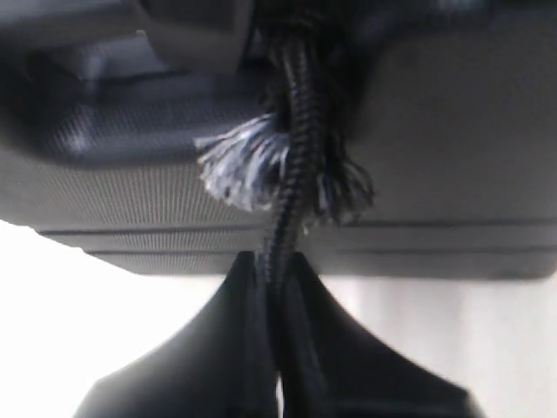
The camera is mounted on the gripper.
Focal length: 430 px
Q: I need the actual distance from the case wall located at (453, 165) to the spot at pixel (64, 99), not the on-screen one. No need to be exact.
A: 133mm
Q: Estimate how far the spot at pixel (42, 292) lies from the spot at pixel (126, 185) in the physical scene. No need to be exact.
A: 283mm
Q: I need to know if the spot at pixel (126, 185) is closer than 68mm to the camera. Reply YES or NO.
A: NO
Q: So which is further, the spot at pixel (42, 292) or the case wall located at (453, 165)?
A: the spot at pixel (42, 292)
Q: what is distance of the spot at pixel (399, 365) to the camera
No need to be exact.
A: 64mm
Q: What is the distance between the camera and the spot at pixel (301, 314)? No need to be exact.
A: 82mm
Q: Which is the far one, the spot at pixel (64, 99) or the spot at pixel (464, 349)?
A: the spot at pixel (464, 349)
